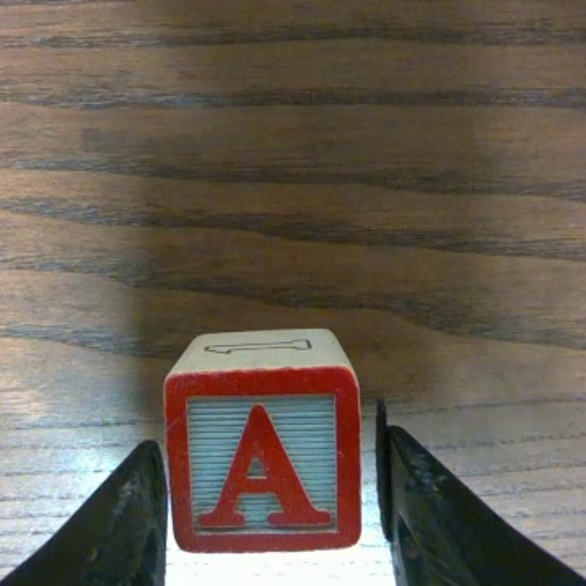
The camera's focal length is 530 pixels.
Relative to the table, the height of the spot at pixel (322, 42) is 0 cm.
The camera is 11 cm above the table.
